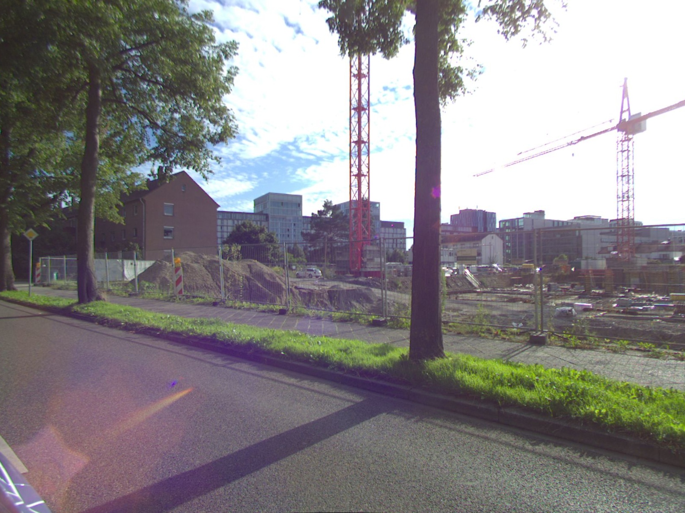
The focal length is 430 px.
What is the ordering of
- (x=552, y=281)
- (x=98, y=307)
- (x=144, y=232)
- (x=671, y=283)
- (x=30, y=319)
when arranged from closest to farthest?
(x=552, y=281)
(x=30, y=319)
(x=98, y=307)
(x=144, y=232)
(x=671, y=283)

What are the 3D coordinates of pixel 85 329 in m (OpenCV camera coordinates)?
(-6.13, 1.70, 10.16)

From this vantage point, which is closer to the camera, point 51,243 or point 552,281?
point 552,281

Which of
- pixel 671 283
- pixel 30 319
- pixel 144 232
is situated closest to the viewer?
pixel 30 319

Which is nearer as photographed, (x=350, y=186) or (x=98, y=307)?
(x=98, y=307)

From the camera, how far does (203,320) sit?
10.3 meters

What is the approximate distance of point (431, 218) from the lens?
17.7 feet

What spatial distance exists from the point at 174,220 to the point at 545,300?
50077mm

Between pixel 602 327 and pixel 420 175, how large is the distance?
25793 mm

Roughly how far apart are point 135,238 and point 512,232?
1992 inches

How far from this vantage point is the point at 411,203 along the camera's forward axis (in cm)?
549

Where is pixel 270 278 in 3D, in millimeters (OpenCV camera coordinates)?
(-5572, 1634, 33136)

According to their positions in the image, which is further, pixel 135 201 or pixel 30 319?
pixel 135 201

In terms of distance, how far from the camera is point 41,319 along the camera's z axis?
11.8 m

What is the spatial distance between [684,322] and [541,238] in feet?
81.7

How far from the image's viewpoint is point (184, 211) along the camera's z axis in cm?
5236

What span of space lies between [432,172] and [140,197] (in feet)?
164

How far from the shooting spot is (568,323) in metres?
27.5

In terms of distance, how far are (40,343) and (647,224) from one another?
10742 mm

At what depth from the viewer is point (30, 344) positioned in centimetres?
807

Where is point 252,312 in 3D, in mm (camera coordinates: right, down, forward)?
(-2644, 1604, 12533)

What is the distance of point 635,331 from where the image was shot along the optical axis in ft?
81.4

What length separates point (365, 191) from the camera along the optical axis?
58305 mm
